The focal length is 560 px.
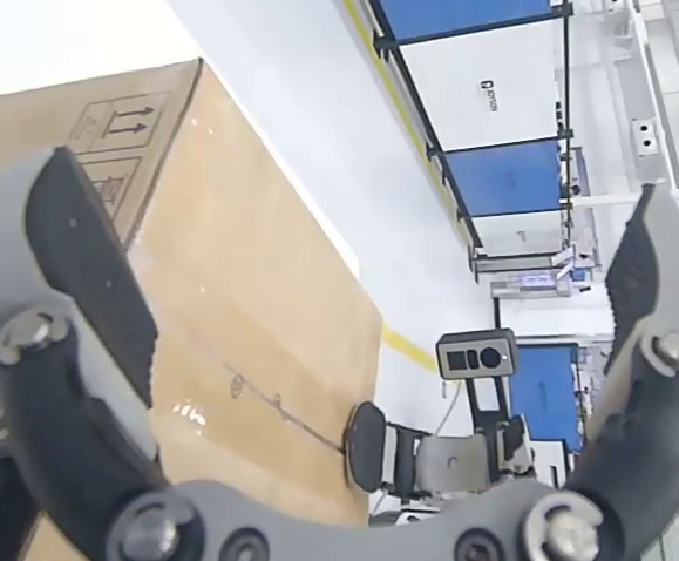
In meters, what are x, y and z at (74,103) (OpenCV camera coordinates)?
(-0.133, -0.087, 0.270)

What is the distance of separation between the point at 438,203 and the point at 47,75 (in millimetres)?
4459

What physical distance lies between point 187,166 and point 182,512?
0.191 meters

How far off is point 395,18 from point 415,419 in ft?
7.799

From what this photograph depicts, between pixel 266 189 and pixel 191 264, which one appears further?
pixel 266 189

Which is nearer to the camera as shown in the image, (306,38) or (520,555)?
(520,555)

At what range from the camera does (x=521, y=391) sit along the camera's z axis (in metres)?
7.281

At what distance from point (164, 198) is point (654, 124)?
8435 millimetres

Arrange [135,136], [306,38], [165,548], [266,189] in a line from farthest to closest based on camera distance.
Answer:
[306,38] → [266,189] → [135,136] → [165,548]

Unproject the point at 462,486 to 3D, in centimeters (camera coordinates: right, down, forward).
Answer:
(8.8, 14.3, 42.6)

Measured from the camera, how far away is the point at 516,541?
67 mm

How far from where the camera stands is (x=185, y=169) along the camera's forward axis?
0.782 ft

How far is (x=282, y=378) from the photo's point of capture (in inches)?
12.83

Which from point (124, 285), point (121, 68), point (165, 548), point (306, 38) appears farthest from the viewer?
point (306, 38)

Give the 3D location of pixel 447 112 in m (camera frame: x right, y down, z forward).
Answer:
(0.763, -1.169, 3.774)

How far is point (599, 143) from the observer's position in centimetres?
726.6

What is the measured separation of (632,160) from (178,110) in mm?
8173

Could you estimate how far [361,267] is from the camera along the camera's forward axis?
2848mm

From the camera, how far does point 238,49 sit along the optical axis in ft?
5.748

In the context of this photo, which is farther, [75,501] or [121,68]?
[121,68]

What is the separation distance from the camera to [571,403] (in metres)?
7.091

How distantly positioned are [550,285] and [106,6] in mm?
6870

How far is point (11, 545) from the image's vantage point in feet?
0.273
